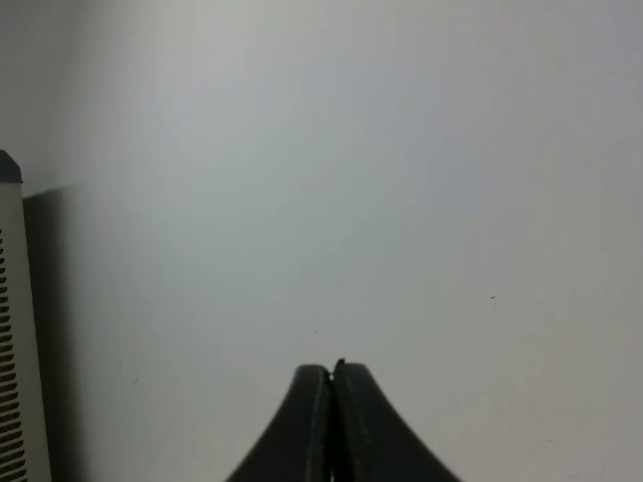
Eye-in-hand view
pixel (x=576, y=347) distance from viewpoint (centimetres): 21.0
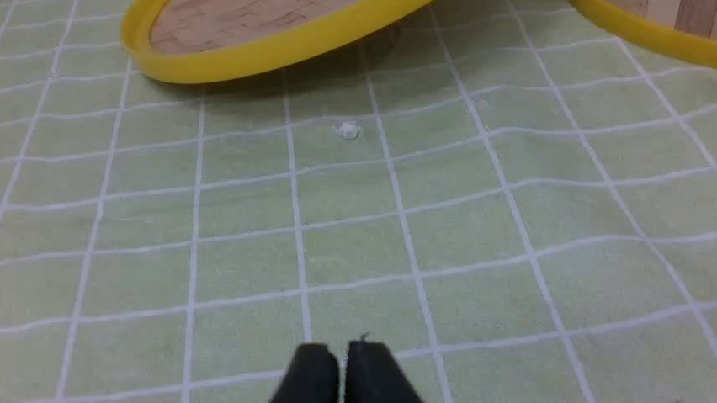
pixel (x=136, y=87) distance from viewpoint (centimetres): 44.7
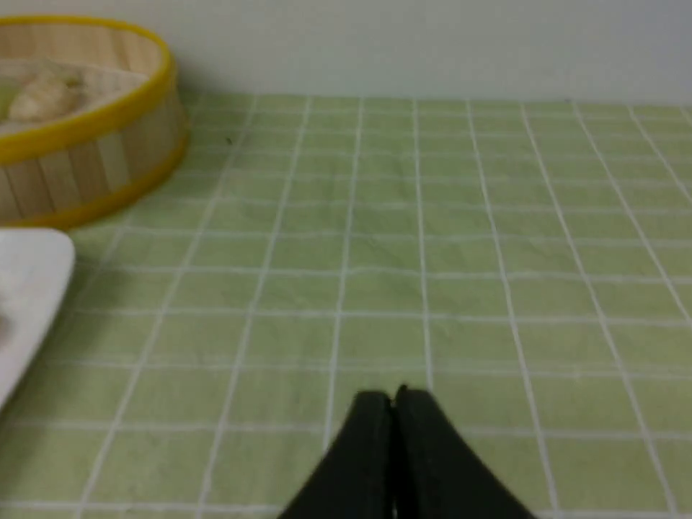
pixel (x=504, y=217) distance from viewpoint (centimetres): 43.3
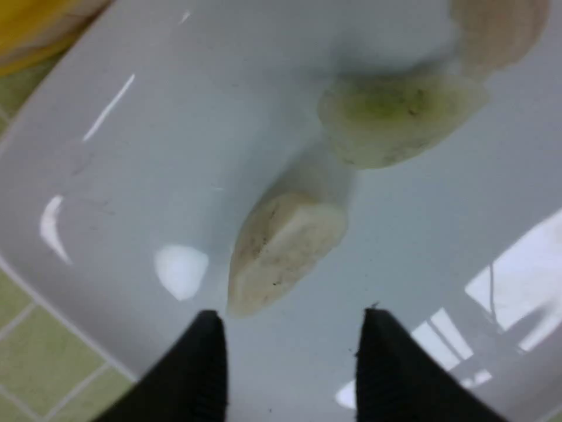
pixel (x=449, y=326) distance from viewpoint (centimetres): 22.9
